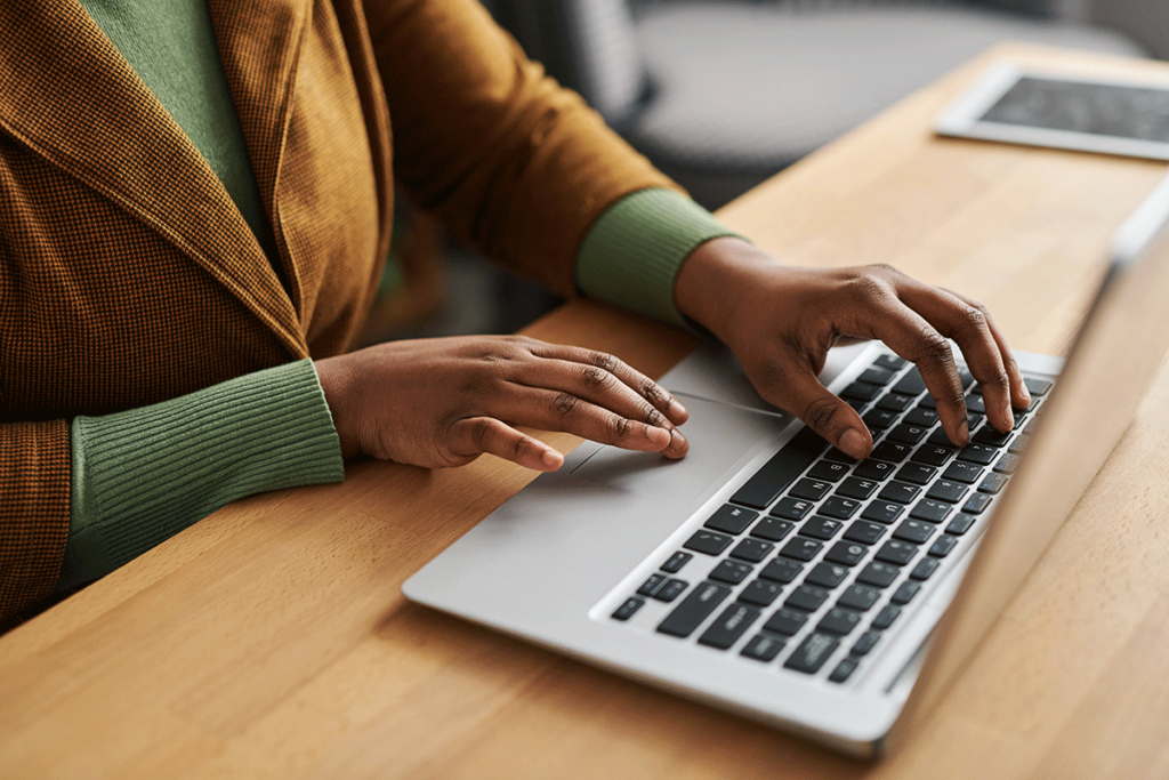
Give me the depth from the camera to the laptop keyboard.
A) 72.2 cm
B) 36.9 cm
A
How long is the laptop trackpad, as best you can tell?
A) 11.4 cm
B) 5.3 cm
A
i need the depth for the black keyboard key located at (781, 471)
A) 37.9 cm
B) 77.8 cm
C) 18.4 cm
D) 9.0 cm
B
